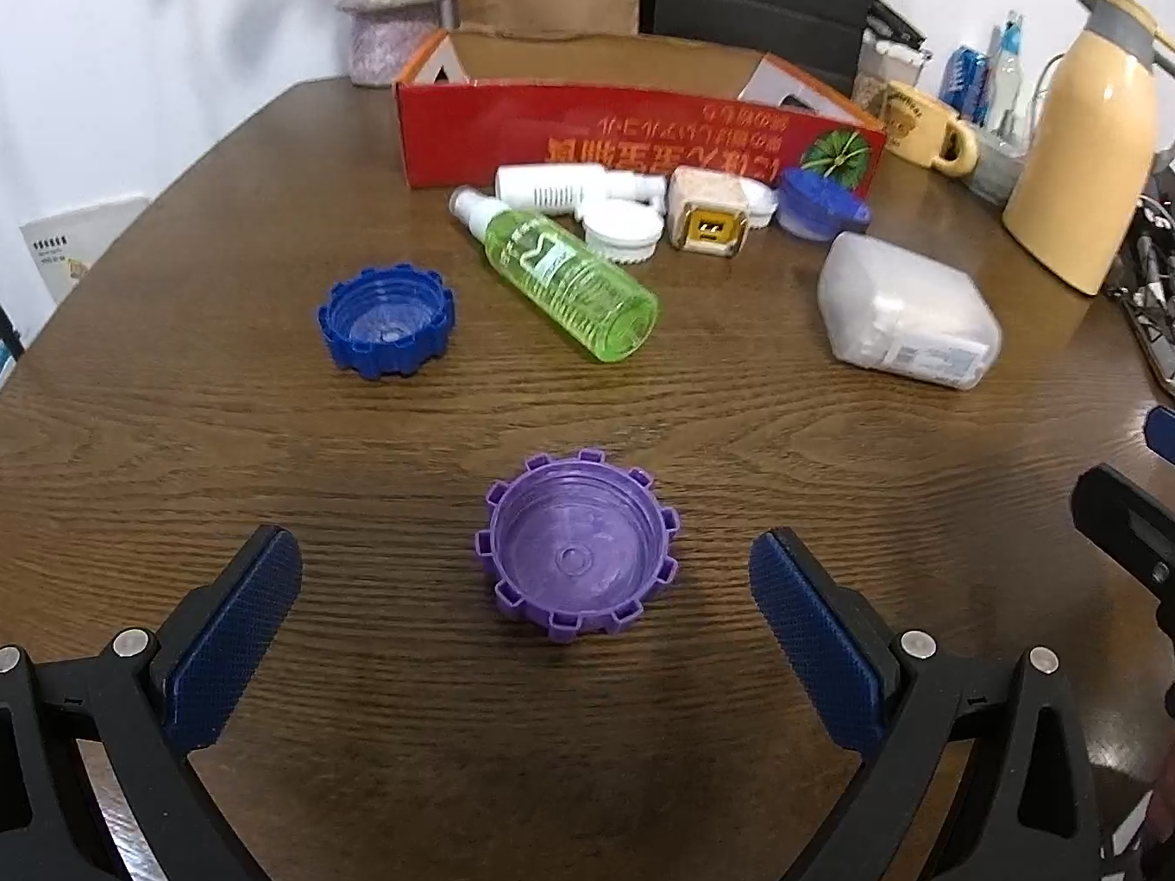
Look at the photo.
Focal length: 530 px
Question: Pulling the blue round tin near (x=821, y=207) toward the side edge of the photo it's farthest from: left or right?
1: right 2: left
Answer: 2

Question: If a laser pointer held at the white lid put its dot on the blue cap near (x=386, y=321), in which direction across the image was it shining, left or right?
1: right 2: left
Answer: 2

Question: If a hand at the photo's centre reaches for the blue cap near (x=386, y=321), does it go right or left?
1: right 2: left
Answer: 2

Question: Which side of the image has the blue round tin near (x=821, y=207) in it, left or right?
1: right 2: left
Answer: 1

